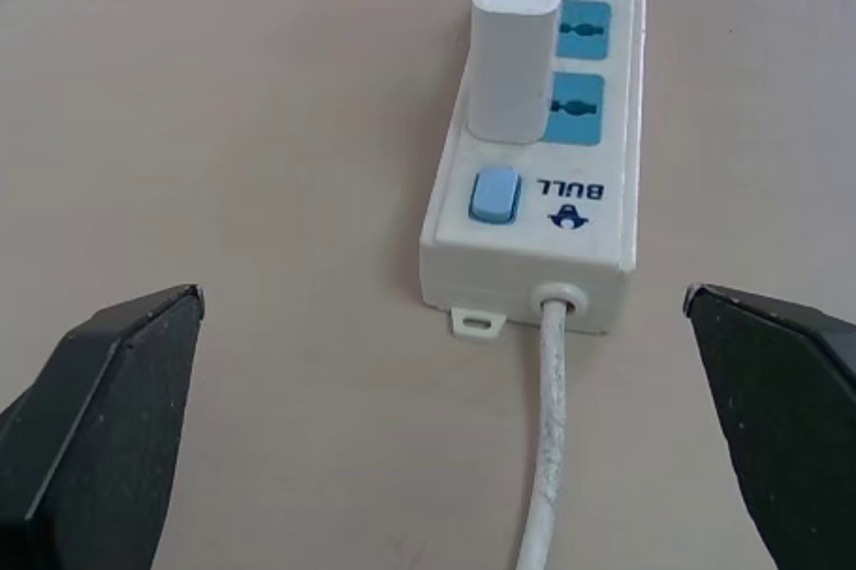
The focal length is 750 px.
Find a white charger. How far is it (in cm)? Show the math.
Position in the image: (508, 57)
Edge pixels: (471, 32), (555, 43)
Size in pixels = √((555 − 471)² + (43 − 32)²) = 85 px
Actual size ≈ 2.2 cm
Depth = focal length × actual size ÷ size in pixels = 750 × 2.2 ÷ 85 = 19.4 cm
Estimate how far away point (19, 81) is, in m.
0.309
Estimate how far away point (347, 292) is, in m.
0.231
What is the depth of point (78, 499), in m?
0.063
